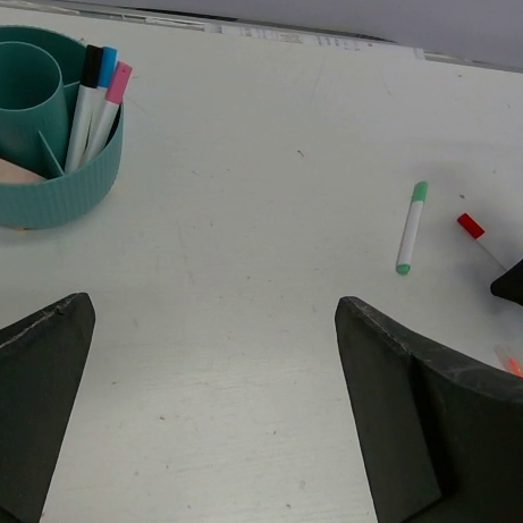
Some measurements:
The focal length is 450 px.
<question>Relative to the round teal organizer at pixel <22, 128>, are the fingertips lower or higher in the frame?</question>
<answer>lower</answer>
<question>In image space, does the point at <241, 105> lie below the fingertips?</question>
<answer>no</answer>
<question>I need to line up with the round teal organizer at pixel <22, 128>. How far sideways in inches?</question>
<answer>5.6 in left</answer>
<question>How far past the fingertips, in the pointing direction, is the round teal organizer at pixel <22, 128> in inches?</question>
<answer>7.4 in</answer>
